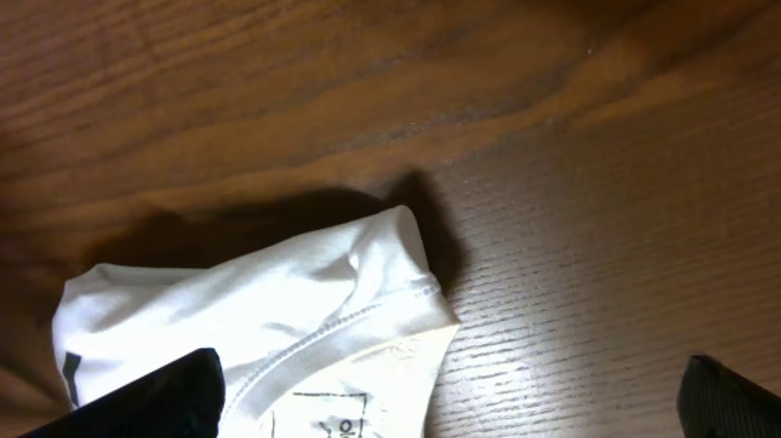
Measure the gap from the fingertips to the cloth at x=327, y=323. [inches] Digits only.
4.0

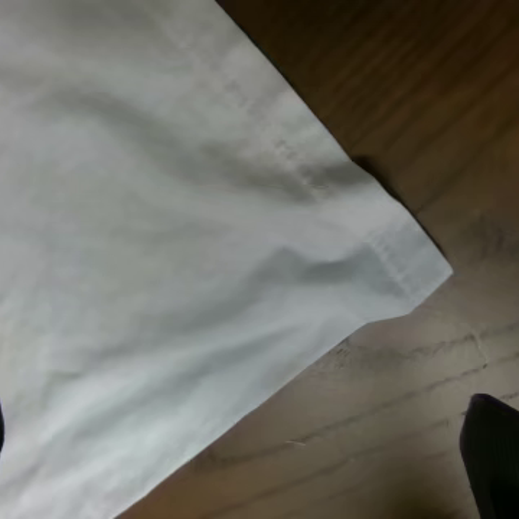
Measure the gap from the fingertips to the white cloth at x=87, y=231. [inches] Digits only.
5.4

